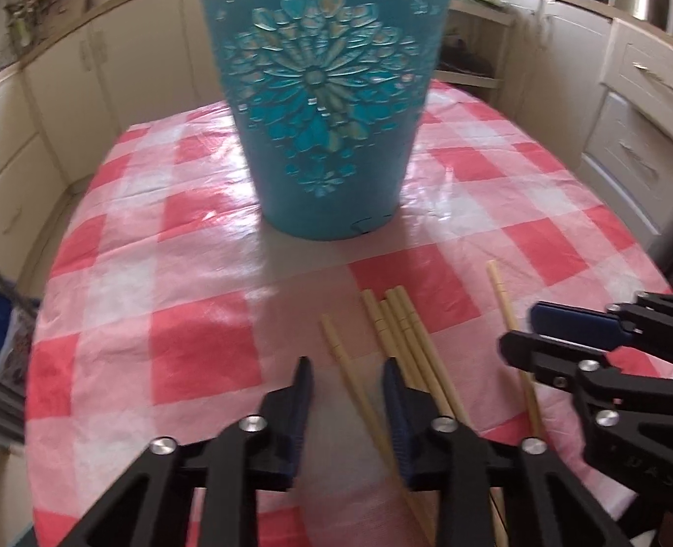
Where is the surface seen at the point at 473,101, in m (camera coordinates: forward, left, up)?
(0.344, -0.189, 0.244)

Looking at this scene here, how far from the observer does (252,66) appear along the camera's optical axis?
0.098 metres

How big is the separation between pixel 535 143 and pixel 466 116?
0.090m

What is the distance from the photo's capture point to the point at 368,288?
0.158m

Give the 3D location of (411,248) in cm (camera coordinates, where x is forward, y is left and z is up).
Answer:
(17.6, -4.4, 1.5)

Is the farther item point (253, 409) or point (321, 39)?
point (253, 409)

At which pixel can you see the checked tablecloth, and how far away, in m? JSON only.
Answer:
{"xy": [188, 275], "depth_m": 0.161}

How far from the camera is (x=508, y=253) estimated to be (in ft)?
0.568

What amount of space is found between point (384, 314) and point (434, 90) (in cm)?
37.2

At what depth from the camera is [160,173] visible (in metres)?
0.234

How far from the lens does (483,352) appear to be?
13.2cm

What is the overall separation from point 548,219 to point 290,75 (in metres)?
0.212

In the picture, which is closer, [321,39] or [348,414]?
[321,39]

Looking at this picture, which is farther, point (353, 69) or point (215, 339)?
point (215, 339)

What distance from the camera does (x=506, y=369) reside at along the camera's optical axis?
0.411 feet

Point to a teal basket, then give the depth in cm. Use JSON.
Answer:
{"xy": [326, 117], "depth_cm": 11.5}

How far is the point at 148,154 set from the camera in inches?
10.20

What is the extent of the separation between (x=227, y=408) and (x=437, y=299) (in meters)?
0.116

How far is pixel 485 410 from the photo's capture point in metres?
0.113
